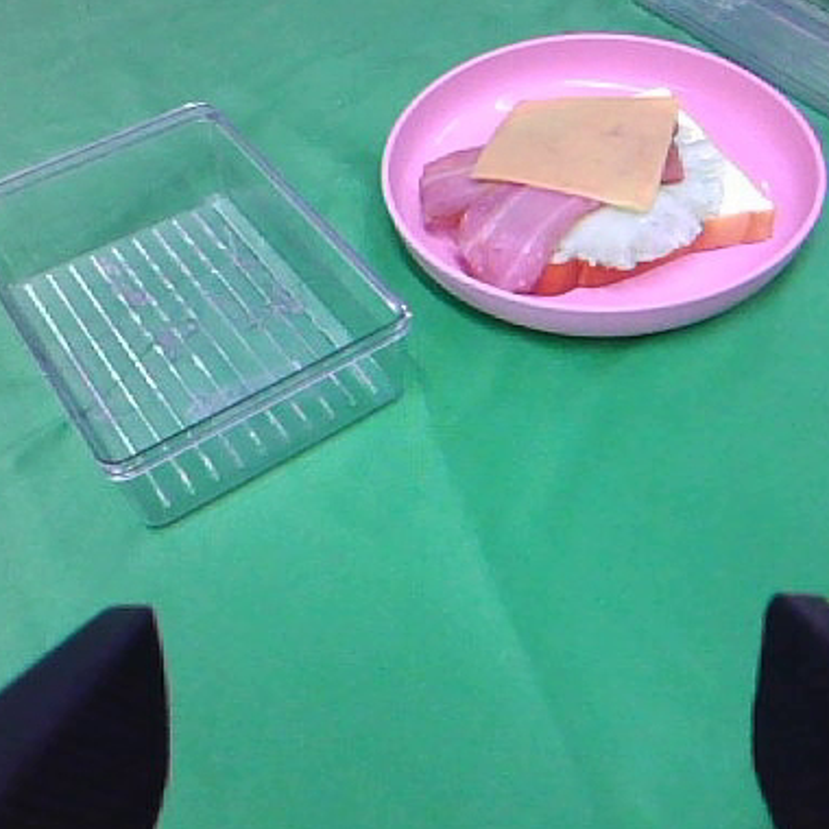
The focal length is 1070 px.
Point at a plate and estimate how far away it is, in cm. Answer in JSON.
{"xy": [457, 112], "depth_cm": 56.9}
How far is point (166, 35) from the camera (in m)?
0.665
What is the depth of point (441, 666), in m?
0.385
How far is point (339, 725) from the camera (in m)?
0.373
